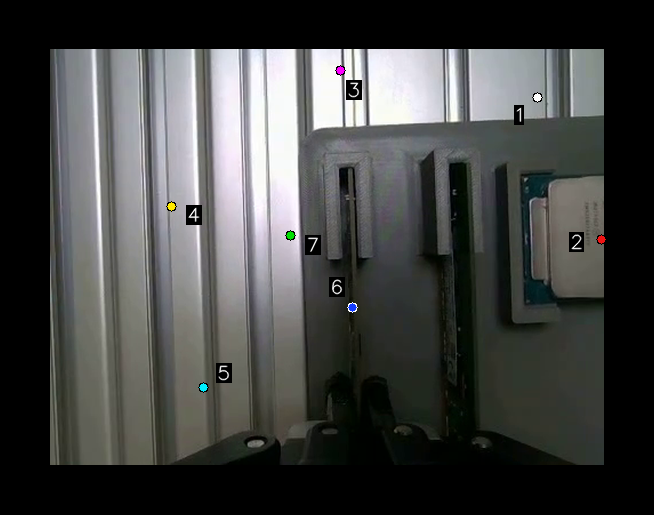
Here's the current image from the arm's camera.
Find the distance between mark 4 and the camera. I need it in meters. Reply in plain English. Mark 4 is at a depth of 0.177 m.
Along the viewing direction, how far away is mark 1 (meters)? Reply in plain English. Judging by eye, mark 1 is 0.174 m from the camera.
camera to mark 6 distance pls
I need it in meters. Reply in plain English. Along the camera's viewing axis, mark 6 is 0.162 m out.
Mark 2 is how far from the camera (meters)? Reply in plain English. The z-distance from the camera to mark 2 is 0.153 m.
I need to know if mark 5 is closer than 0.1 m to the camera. no
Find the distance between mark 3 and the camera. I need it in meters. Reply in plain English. Mark 3 is at a depth of 0.176 m.
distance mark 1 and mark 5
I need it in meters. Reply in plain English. The actual distance between mark 1 and mark 5 is close to 0.172 m.
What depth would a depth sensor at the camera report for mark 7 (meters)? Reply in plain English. From the lens, mark 7 is about 0.175 m away.
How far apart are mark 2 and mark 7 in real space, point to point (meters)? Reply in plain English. distance from mark 2 to mark 7 is roughly 0.110 m
